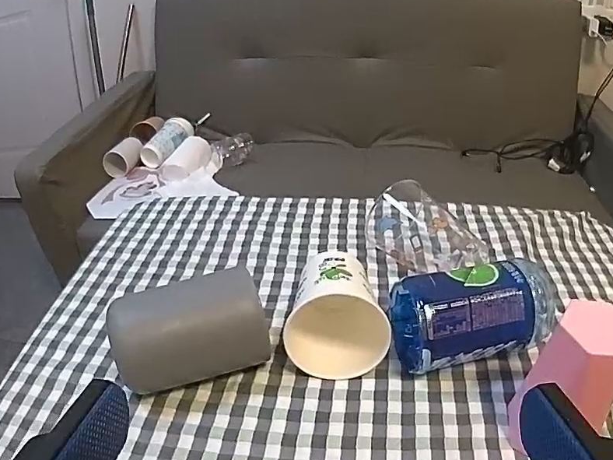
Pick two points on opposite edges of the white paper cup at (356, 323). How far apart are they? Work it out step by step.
True span ≈ 7.1 cm
Edge pixels: (293, 302), (391, 335)
Span in pixels = sqrt((391 - 293)^2 + (335 - 302)^2) = 103 px
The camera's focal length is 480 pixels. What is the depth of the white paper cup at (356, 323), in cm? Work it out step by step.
Distance = focal length * true span / span in pixels = 480 * 7.1 / 103 = 33.1 cm
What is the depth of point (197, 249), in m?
0.472
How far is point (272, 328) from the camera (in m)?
0.379
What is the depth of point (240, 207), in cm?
54.2
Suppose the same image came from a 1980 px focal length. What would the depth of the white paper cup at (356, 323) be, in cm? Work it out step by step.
Distance = focal length * true span / span in pixels = 1980 * 7.1 / 103 = 136.5 cm
